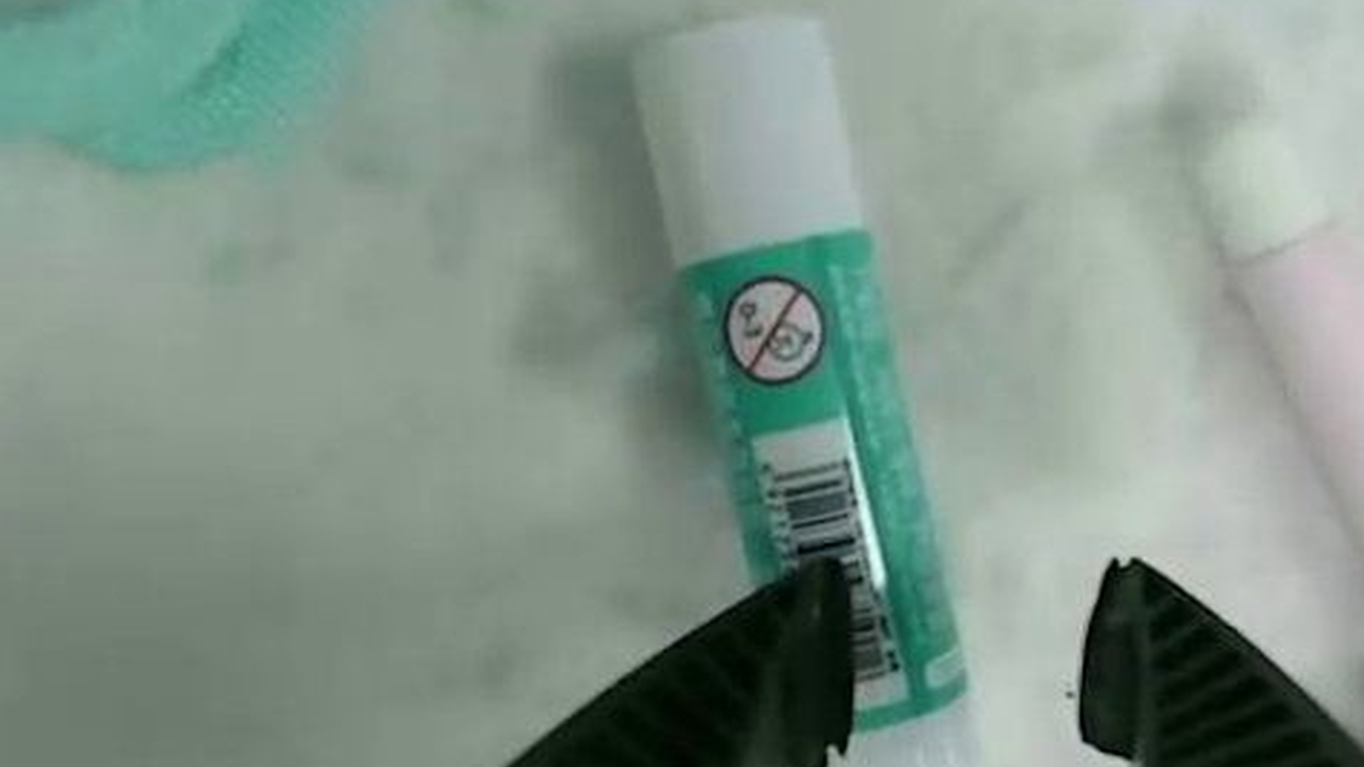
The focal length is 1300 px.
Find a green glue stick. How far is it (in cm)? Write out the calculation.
Pixel: (736, 96)
Opposite edges: (727, 452), (906, 411)
Size in the image = sqrt((906 - 727)^2 + (452 - 411)^2) = 184 px
True size: about 2.0 cm
Depth = focal length * true size / size in the image = 1300 * 2.0 / 184 = 14.1 cm
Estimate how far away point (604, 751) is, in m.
0.106
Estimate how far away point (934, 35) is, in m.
0.153
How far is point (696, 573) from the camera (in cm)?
15.6
